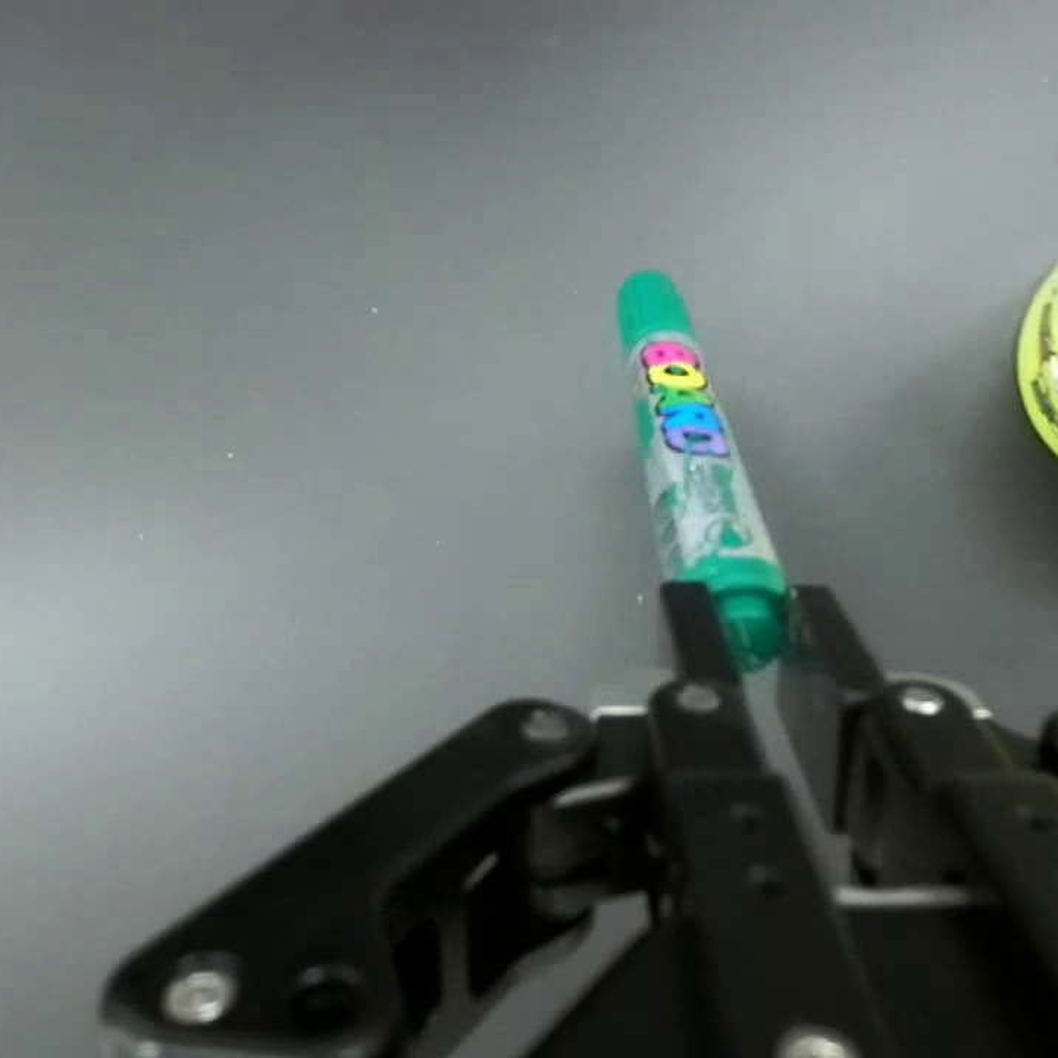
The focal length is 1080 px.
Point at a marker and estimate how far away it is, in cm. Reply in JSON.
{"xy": [707, 519], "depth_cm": 17.9}
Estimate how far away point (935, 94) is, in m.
0.34
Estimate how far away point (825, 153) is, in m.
0.34
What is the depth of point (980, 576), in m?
0.33
